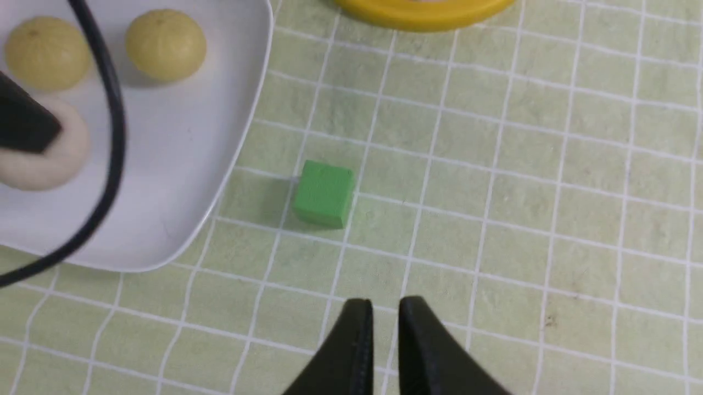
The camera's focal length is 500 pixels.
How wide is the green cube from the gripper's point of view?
It's about 3.9 centimeters across.
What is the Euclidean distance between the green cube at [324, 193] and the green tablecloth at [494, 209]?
About 12.6 centimeters.
